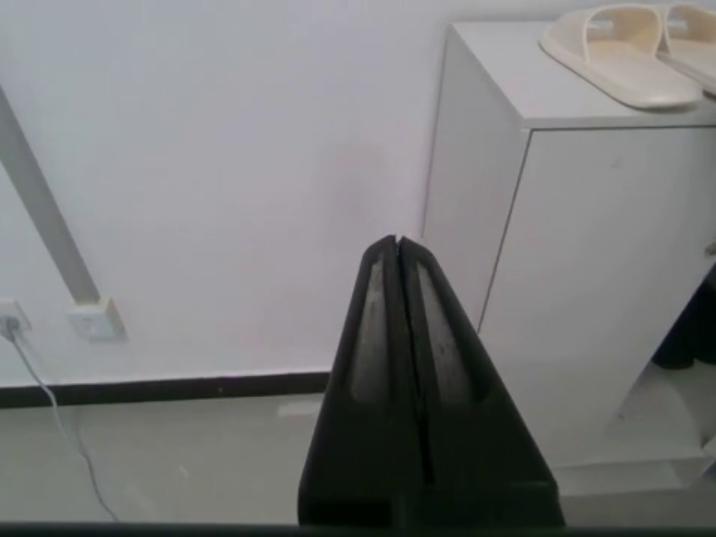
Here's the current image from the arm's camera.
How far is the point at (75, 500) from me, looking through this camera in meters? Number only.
0.848

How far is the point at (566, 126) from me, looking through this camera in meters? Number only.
0.375

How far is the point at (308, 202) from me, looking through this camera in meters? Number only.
0.718

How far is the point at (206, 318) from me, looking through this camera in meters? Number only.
0.852

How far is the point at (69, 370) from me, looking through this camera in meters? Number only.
0.903

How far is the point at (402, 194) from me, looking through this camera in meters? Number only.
0.724

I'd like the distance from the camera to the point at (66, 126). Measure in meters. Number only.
0.613

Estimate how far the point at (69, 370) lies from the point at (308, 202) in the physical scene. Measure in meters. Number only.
0.584

